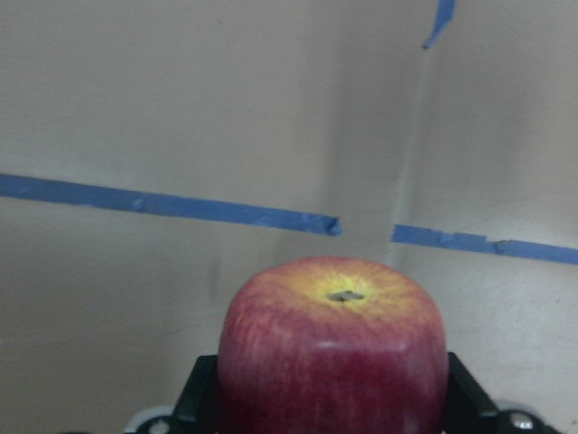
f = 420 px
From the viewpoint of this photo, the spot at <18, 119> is 7in away.
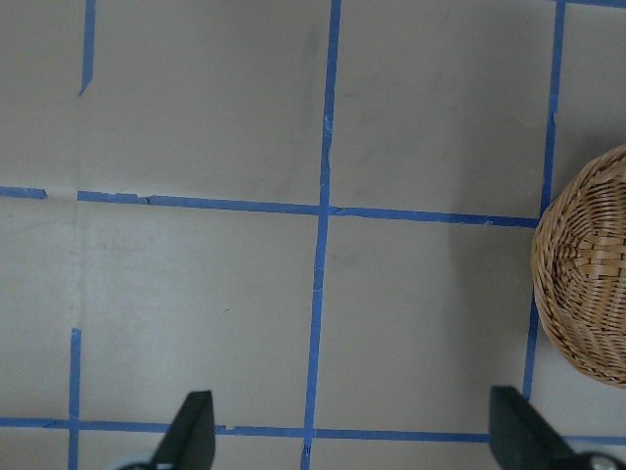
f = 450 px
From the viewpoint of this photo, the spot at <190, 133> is 18in away.
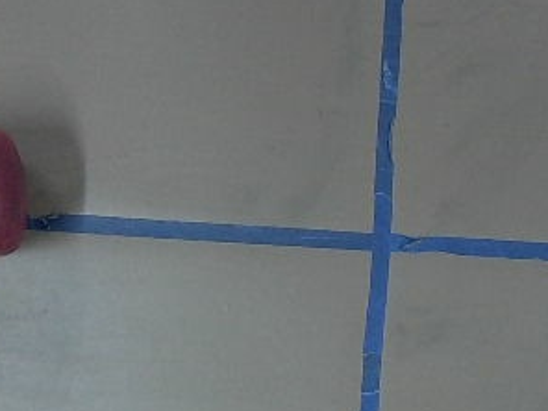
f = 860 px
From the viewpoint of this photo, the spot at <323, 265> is 19in away.
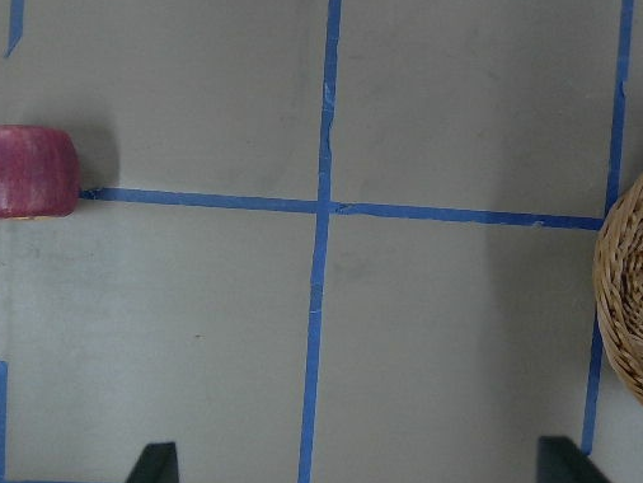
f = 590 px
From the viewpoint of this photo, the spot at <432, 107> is 19in away.
